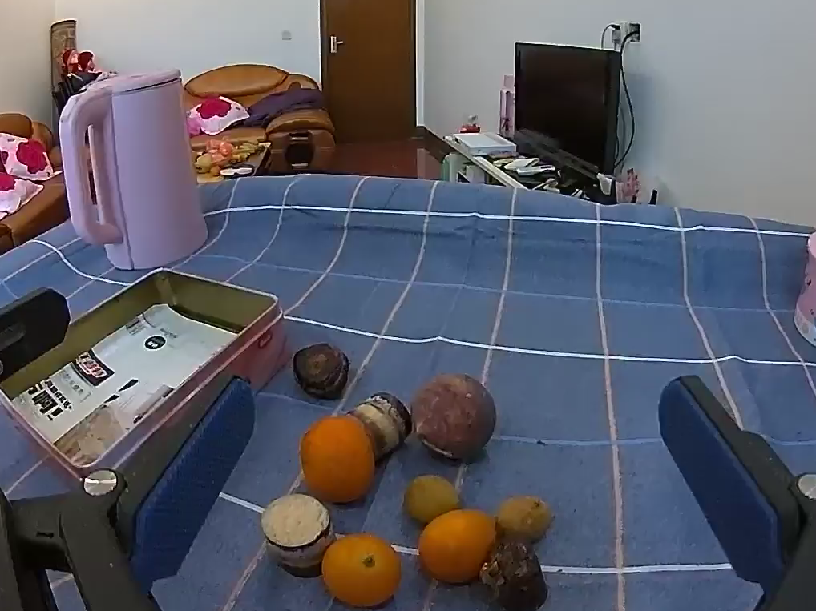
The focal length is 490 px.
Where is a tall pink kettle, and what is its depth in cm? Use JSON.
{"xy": [148, 217], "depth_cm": 47.5}
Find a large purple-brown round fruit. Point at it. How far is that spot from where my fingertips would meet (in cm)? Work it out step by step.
Where the fingertips would meet: at (458, 371), depth ≈ 12.9 cm
Large purple-brown round fruit: at (455, 416), depth ≈ 25.4 cm
Ahead = object depth − fingertip depth = 25.4 − 12.9 = 12.5 cm
Right of the fingertips ≈ 0.0 cm
Down from the fingertips ≈ 6.1 cm
Distance = √(ahead² + right² + down²) = √(12.5² + 0.0² + 6.1²) = 13.9 cm
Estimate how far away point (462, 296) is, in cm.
44.4
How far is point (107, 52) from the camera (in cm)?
336.7
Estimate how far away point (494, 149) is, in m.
2.27
